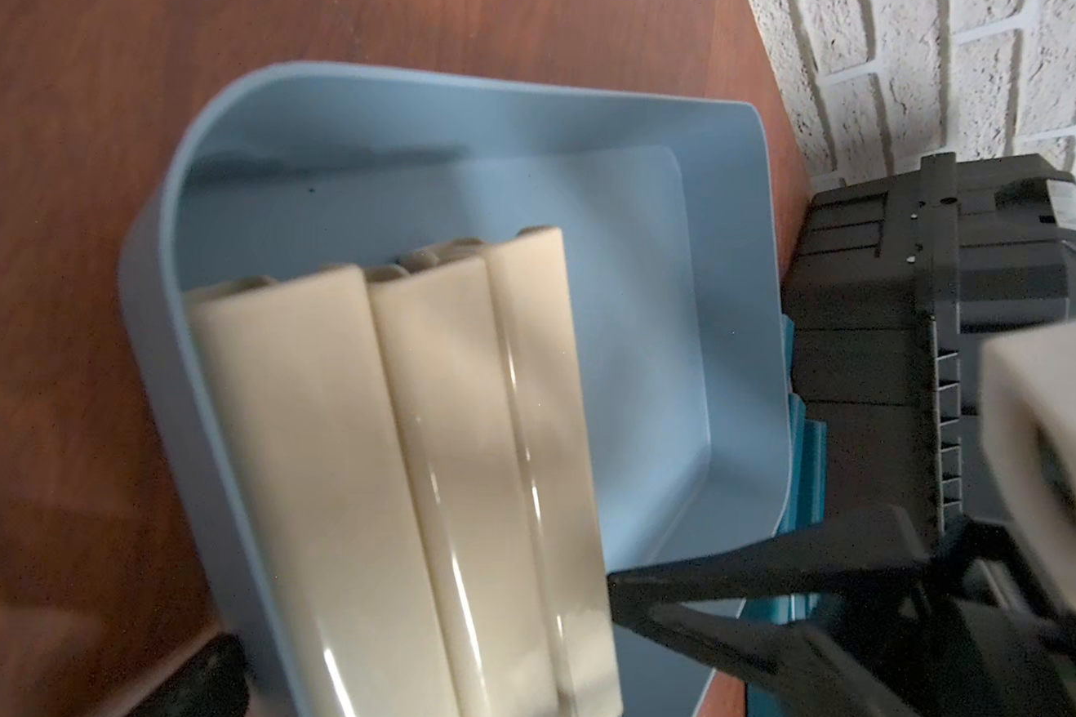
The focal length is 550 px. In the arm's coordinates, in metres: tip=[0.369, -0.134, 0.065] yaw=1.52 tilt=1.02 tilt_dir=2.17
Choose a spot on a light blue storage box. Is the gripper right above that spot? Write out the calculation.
Light blue storage box: pixel (425, 169)
Going straight down, the gripper lands at: (472, 619)
Gap right in the picture ≈ 0.018 m (as if seen from straight overhead; perspective puts the point's pixel left of the landing spot)
Gap up in the picture ≈ 0.093 m
Picture right, in the arm's axes = (cos(yaw), sin(yaw)) = (cos(1.52), sin(1.52)) = (0.051, 0.999)
Picture up, in the arm's axes = (-sin(yaw), cos(yaw)) = (-0.999, 0.051)
Move = gap right · picture right + gap up · picture up = 0.018 · (0.051, 0.999) + 0.093 · (-0.999, 0.051) = (-0.092, 0.023) m
Target = tip + move = (0.369, -0.134) + (-0.092, 0.023) = (0.277, -0.111) m
Distance to move = √((-0.092)² + 0.023²) = 0.095 m
Lined up (within 0.02 m)? 0.095 ≥ 0.02, so no
